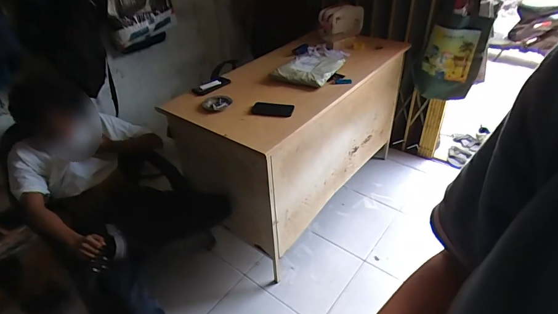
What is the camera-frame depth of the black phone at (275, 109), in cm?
129.5
